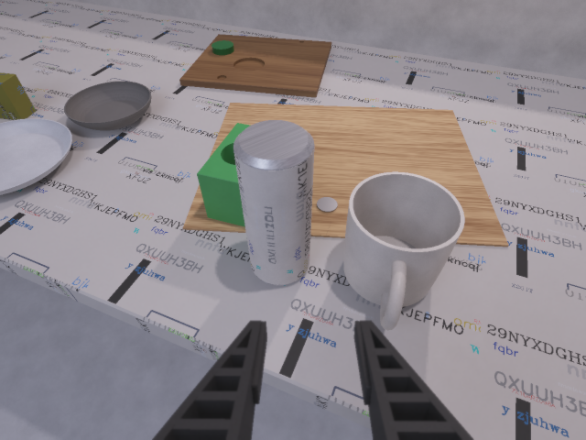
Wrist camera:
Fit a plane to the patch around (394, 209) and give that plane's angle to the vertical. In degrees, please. 2
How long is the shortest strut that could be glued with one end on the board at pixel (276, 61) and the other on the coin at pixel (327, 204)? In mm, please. 216
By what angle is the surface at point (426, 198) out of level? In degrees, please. 89
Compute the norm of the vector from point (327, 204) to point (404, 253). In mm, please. 145
